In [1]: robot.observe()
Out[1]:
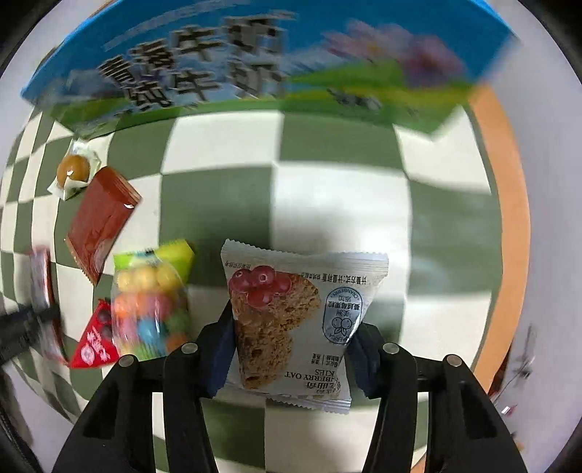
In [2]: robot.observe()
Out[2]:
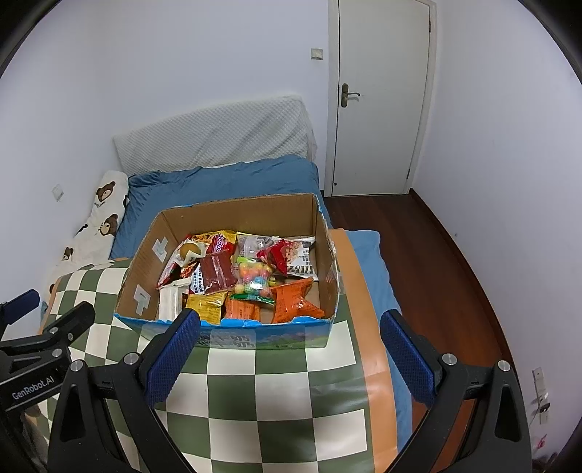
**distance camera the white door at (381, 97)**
The camera is 1464 mm from the white door at (381, 97).

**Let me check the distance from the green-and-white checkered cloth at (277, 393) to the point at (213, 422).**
Somewhere around 114 mm.

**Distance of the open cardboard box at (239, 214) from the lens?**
451 mm, roughly.

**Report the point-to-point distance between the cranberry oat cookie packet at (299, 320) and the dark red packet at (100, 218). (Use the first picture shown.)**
Somewhere around 150 mm.

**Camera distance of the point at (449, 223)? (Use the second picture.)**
About 1609 mm from the camera.

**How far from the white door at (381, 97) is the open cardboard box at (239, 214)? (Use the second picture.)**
That's roughly 1781 mm.

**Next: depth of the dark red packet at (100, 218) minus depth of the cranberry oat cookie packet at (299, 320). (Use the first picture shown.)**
Roughly 32 mm.

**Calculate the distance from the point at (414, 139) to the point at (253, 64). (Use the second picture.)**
Approximately 1594 mm.

